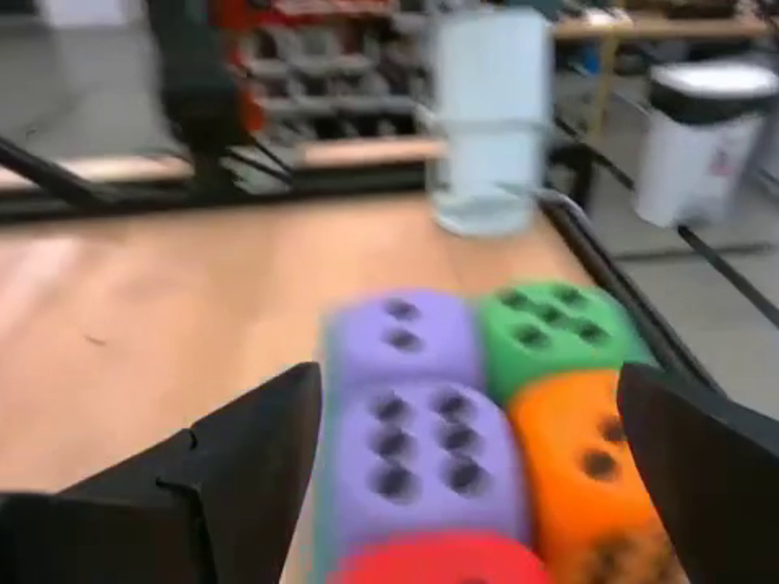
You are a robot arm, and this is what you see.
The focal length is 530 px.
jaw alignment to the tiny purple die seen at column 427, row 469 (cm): left: 0.8, then down: 8.5
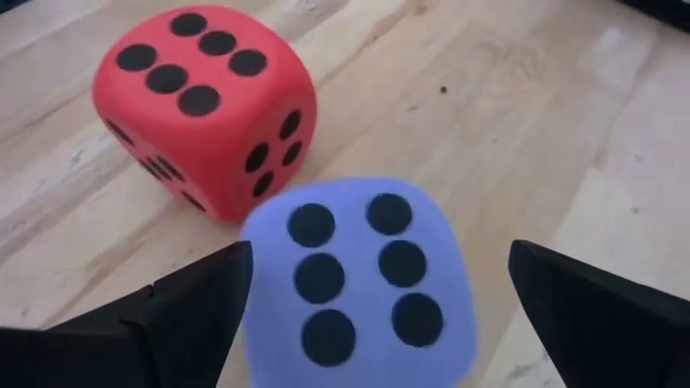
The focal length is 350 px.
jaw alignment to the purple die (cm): left: 0.6, then down: 1.8
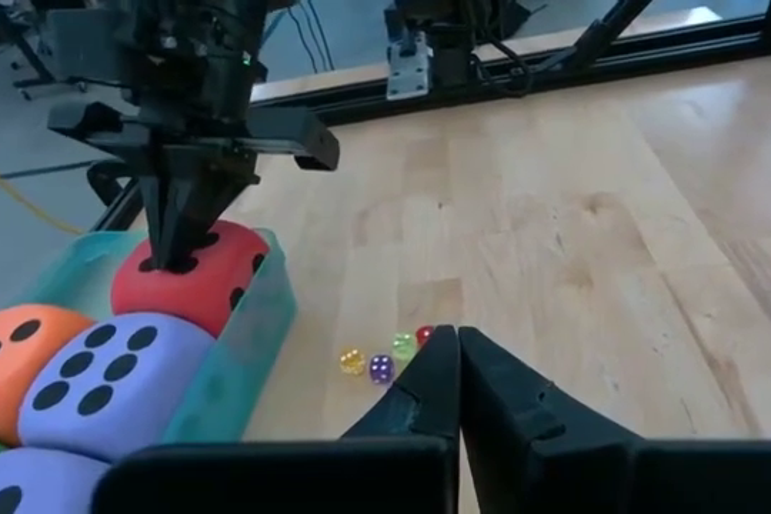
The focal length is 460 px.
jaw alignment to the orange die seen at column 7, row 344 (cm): left: 24.5, then down: 8.0
